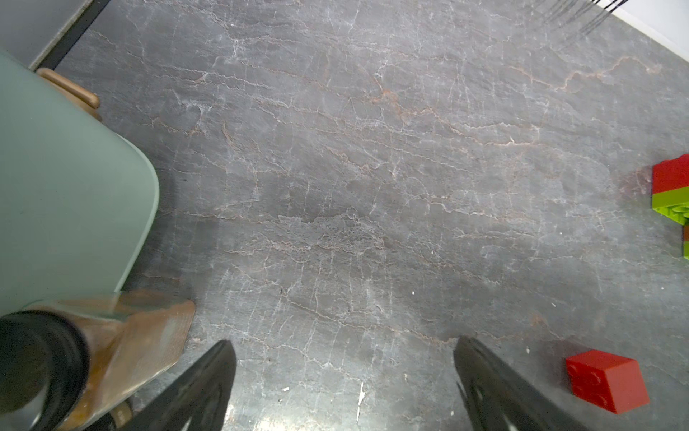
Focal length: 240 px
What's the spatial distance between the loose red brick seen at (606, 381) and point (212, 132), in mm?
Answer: 391 millimetres
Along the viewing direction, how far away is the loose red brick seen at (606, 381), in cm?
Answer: 20.2 centimetres
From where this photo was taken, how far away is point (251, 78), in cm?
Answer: 22.8 centimetres
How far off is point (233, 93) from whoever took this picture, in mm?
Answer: 221 millimetres
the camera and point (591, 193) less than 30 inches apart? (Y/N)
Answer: Y
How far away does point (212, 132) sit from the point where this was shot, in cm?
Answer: 21.1 centimetres
